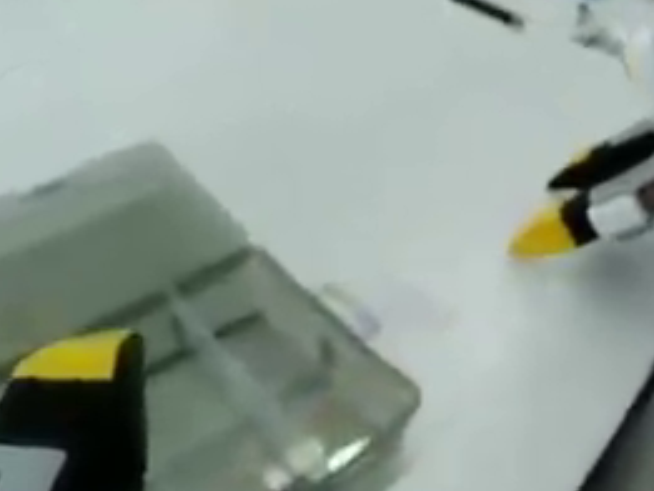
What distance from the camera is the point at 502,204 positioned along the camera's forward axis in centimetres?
37.3

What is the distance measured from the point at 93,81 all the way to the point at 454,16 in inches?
18.15

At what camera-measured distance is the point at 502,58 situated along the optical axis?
0.553m

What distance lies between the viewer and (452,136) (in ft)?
1.417

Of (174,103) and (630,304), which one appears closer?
(630,304)

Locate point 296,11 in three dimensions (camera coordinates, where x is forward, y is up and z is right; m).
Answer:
(0.606, 0.282, -0.042)

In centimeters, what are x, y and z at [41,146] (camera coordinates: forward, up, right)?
(38.2, 6.5, -23.2)

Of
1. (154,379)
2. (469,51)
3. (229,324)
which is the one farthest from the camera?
(469,51)

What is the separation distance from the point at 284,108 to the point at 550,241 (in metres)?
0.248

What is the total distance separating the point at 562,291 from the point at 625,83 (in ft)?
1.193

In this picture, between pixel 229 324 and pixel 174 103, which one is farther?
pixel 174 103

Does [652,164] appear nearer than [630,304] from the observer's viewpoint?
Yes

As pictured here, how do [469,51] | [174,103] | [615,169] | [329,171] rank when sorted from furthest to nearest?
1. [469,51]
2. [174,103]
3. [329,171]
4. [615,169]

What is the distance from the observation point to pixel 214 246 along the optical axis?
296mm

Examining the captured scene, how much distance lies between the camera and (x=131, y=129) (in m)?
0.411

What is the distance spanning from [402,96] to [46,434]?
0.448 m

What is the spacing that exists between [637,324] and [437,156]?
0.202 m

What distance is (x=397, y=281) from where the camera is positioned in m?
0.319

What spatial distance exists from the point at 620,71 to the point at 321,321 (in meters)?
0.534

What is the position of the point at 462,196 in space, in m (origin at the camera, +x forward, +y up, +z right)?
(0.378, 0.034, 0.098)

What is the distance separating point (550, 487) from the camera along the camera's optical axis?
22.6 cm

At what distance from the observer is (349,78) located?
0.493m

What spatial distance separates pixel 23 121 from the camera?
40.4 cm
